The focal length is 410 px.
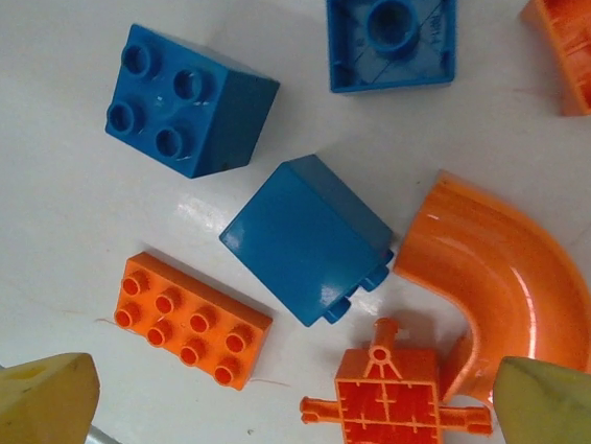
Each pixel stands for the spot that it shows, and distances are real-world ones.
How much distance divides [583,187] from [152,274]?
5.88 inches

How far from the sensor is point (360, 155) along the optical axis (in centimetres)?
13.6

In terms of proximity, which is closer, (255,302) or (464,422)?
(464,422)

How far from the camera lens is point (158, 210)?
165mm

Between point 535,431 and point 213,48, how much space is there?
0.464ft

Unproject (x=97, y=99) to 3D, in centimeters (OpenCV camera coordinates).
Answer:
(-7.9, -4.9, 16.2)

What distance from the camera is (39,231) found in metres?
0.189

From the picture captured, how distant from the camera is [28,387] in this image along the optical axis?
0.073m

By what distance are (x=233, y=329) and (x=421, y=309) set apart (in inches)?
2.70

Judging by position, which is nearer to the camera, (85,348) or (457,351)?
(457,351)

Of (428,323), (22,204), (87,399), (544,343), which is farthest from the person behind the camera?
(22,204)

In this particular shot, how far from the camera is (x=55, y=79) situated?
0.166 metres

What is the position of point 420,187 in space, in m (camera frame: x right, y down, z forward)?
(0.040, -0.011, 0.132)

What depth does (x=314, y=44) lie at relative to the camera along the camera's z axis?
13.2cm

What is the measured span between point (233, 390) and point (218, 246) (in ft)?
0.212

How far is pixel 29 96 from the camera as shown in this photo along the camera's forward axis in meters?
0.172

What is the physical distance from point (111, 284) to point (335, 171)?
0.115 meters

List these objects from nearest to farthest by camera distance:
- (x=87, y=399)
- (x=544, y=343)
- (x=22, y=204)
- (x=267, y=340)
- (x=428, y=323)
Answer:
(x=87, y=399), (x=544, y=343), (x=428, y=323), (x=267, y=340), (x=22, y=204)

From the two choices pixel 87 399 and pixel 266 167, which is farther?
pixel 266 167

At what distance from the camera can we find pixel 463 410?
4.92 inches

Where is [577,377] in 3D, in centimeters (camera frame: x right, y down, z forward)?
(5.5, 3.1, 8.0)

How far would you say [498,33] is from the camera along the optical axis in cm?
11.6

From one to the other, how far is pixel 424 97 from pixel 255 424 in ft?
0.481
